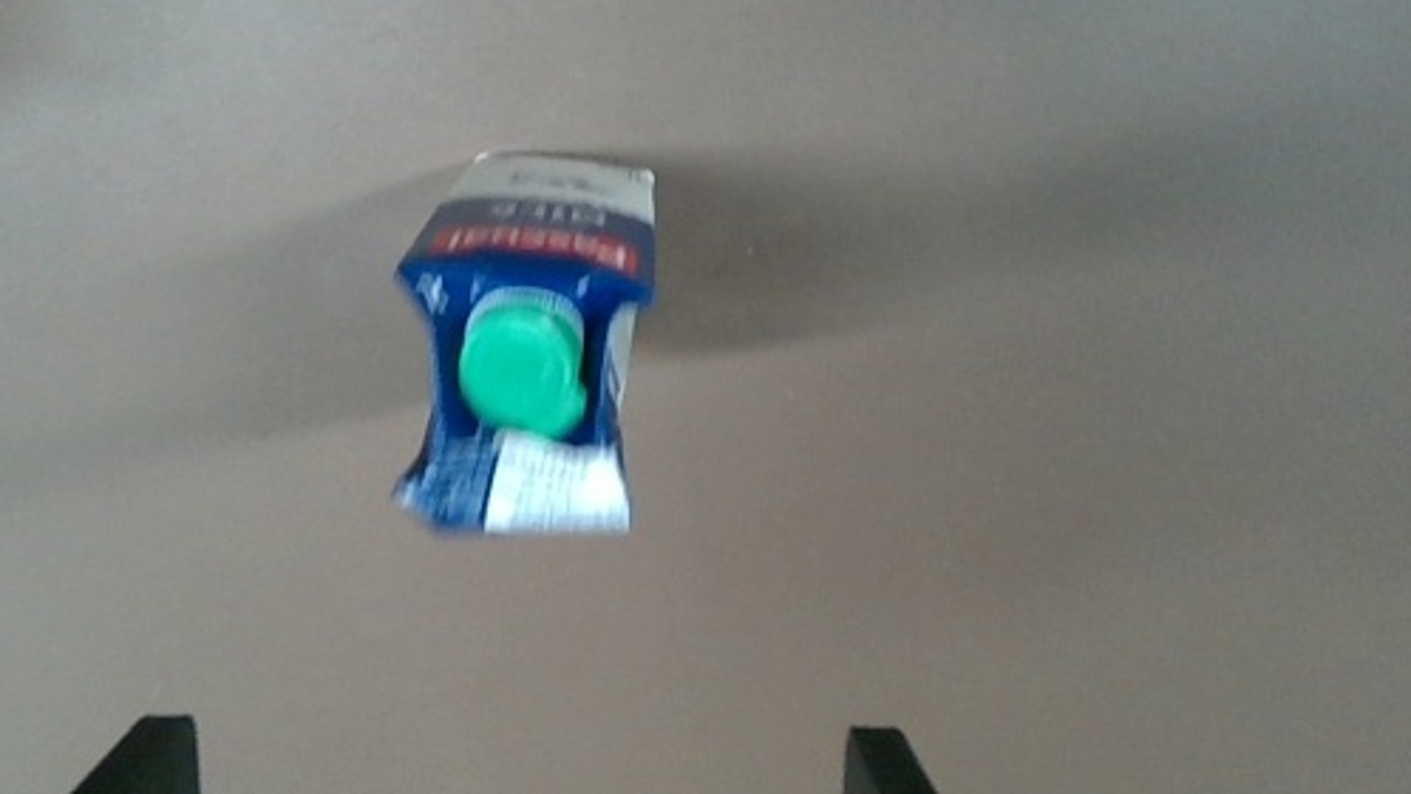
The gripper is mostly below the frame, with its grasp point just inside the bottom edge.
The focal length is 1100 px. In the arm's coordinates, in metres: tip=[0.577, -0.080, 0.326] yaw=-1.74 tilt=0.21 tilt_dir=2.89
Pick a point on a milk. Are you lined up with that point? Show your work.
Milk: at (519, 381)
Spot straight below the gripper: (560, 468)
Error right in the image ≈ -0.009 m
Error up in the image ≈ 0.025 m
Image right, in the arm's axes = (cos(yaw), sin(yaw)) = (cos(-1.74), sin(-1.74)) = (-0.168, -0.986)
Image up, in the arm's axes = (-sin(yaw), cos(yaw)) = (0.986, -0.168)
Move = error right × image right + error up × image up = -0.009 × (-0.168, -0.986) + 0.025 × (0.986, -0.168) = (0.026, 0.005) m
New position = tip + move = (0.577, -0.080) + (0.026, 0.005) = (0.603, -0.075) m
Length of the move = √(0.026² + 0.005²) = 0.026 m
Lined up (within 0.02 m)? 0.026 ≥ 0.02, so no
